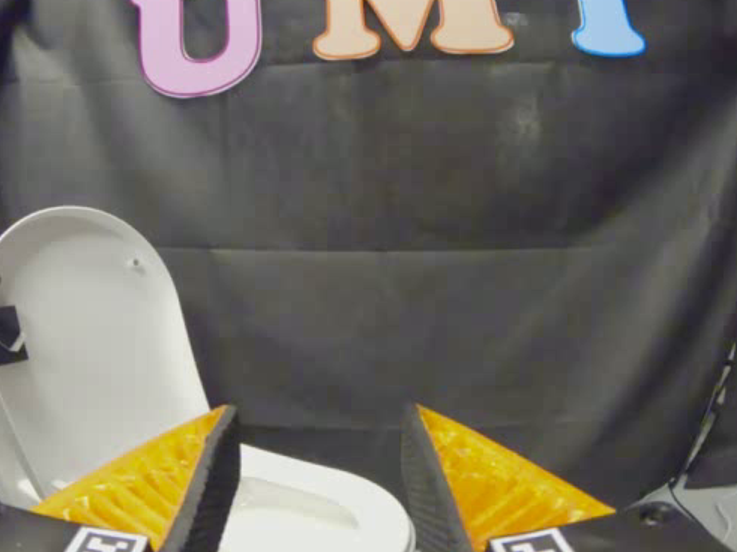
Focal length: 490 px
Q: Does the black cloth wall at pixel (x=494, y=266) or the toilet lid at pixel (x=86, y=339) sit farther from the camera?
A: the black cloth wall
Q: How far do you reckon the toilet lid at pixel (x=86, y=339) is from the black cloth wall at pixel (x=494, y=266)?
A: around 0.621 m
Q: distance from camera to the spot at (x=284, y=99)?
A: around 0.770 m
Q: What distance is there between the spot at (x=397, y=108) and the spot at (x=632, y=495)?
A: around 1.002 m
Q: Let me know the depth of the spot at (x=212, y=39).
A: around 0.758 m
Q: Measure how far the spot at (x=348, y=332) and the spot at (x=284, y=99) are from each other.
A: around 0.465 m
Q: what is distance of the spot at (x=165, y=242) to the camera
A: around 0.832 m
Q: which one closer to camera, the spot at (x=5, y=336) or the spot at (x=632, y=495)?
A: the spot at (x=5, y=336)
